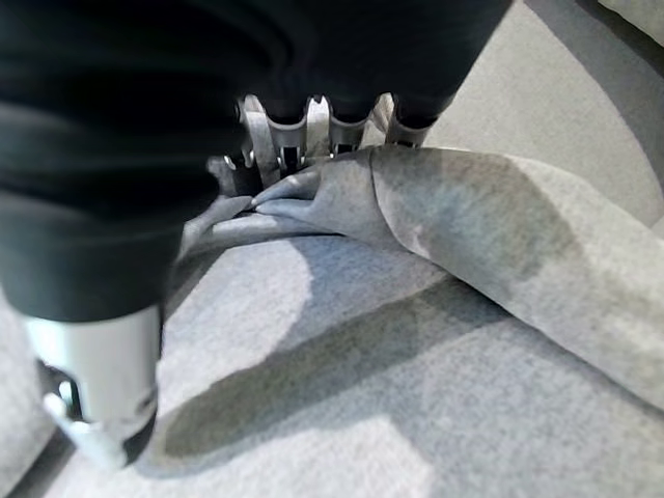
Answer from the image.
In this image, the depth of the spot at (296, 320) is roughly 11 centimetres.
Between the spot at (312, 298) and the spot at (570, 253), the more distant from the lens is the spot at (312, 298).
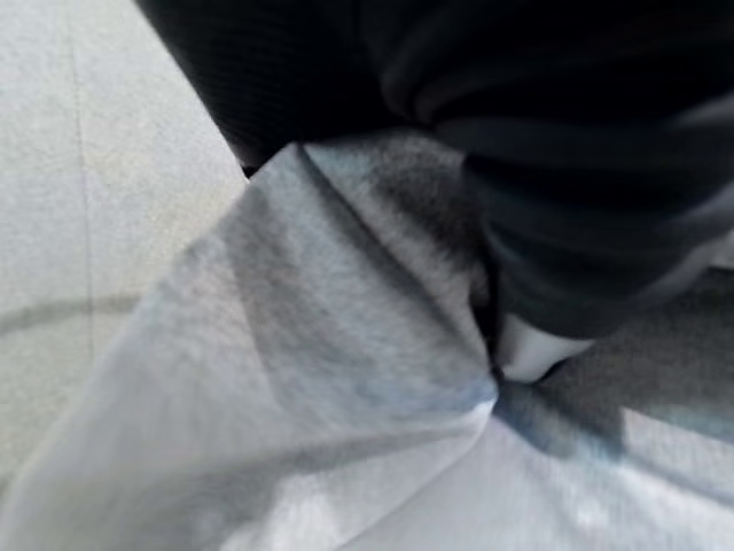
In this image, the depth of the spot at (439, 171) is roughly 8 centimetres.
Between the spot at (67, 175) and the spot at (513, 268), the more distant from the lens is the spot at (67, 175).
